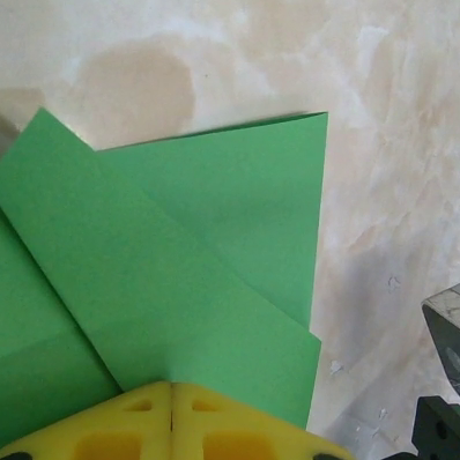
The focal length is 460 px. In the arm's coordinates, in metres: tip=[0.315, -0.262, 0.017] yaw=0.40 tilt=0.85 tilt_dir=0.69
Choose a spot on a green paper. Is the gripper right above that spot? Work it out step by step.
Green paper: pixel (164, 311)
Where the gripper would land: (162, 400)
Error right in the picture ≈ -0.002 m
Error up in the picture ≈ 0.020 m
Picture right, in the arm's axes = (cos(yaw), sin(yaw)) = (cos(0.40), sin(0.40)) = (0.921, 0.389)
Picture up, in the arm's axes = (-sin(yaw), cos(yaw)) = (-0.389, 0.921)
Move = error right × picture right + error up × picture up = -0.002 × (0.921, 0.389) + 0.020 × (-0.389, 0.921) = (-0.010, 0.018) m
New position = tip + move = (0.315, -0.262) + (-0.010, 0.018) = (0.305, -0.244) m
Length of the move = √((-0.010)² + 0.018²) = 0.021 m
Lined up (within 0.02 m)? 0.021 ≥ 0.02, so no
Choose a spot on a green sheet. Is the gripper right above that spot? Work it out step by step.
Green sheet: pixel (5, 362)
Where the gripper would land: (162, 400)
Error right in the picture ≈ -0.034 m
Error up in the picture ≈ 0.021 m
Picture right, in the arm's axes = (cos(yaw), sin(yaw)) = (cos(0.40), sin(0.40)) = (0.921, 0.389)
Picture up, in the arm's axes = (-sin(yaw), cos(yaw)) = (-0.389, 0.921)
Move = error right × picture right + error up × picture up = -0.034 × (0.921, 0.389) + 0.021 × (-0.389, 0.921) = (-0.039, 0.006) m
New position = tip + move = (0.315, -0.262) + (-0.039, 0.006) = (0.276, -0.256) m
Length of the move = √((-0.039)² + 0.006²) = 0.039 m
Lined up (within 0.02 m)? 0.039 ≥ 0.02, so no
